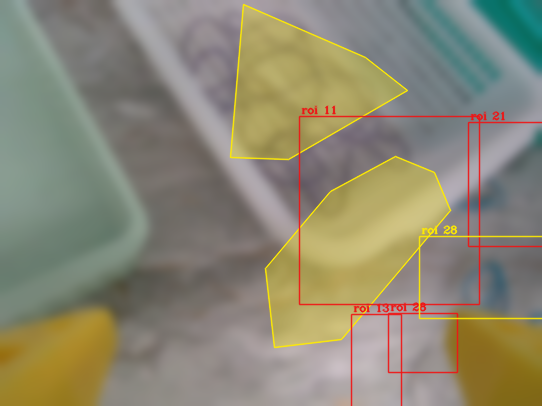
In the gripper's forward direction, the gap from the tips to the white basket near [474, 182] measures 11 cm.
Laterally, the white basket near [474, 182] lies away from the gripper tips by 12 cm right.
